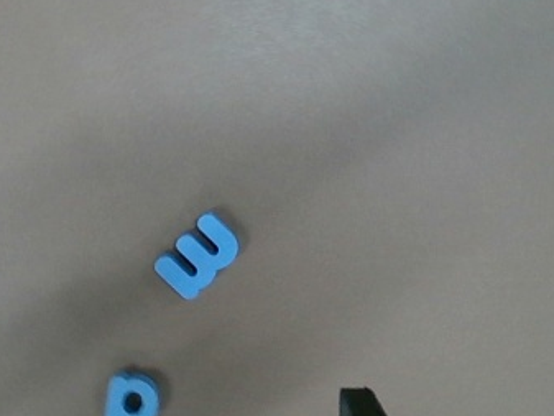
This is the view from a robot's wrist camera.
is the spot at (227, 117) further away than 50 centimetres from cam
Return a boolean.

false

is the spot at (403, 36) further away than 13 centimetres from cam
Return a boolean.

true

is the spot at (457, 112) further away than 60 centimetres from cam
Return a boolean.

false

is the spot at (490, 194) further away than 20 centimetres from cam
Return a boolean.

true

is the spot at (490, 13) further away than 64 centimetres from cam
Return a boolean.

false

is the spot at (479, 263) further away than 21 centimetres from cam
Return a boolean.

true

